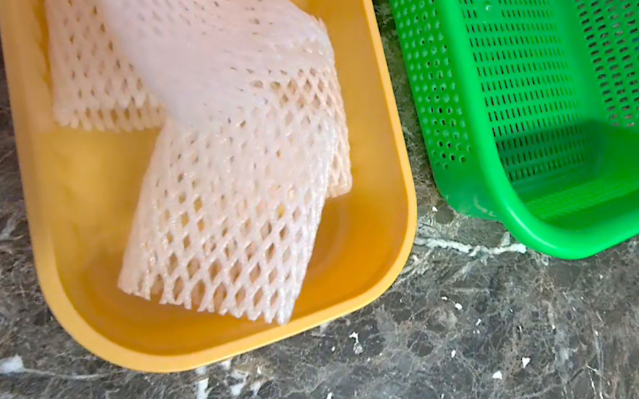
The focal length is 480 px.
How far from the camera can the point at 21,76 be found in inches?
7.67

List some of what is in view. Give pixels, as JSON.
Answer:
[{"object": "empty foam nets", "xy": [204, 101]}]

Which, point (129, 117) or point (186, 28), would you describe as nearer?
point (186, 28)

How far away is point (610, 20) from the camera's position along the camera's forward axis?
37.9 centimetres

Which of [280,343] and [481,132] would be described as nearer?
[481,132]

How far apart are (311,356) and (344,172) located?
3.99 inches

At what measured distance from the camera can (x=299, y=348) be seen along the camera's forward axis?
11.21 inches

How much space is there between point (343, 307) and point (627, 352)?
0.993 ft

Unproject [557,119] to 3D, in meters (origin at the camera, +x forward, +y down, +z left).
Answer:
(0.384, -0.066, -0.209)

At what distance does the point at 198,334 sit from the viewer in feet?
0.705

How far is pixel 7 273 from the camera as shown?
245 millimetres

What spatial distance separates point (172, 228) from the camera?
8.34 inches

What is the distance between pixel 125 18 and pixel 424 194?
8.14 inches

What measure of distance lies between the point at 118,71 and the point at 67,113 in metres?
0.030

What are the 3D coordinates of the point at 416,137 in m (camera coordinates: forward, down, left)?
(0.336, -0.043, -0.072)

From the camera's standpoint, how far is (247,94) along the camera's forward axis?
223 mm

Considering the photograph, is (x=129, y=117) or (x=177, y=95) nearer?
(x=177, y=95)

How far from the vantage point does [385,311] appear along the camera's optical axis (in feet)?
1.006
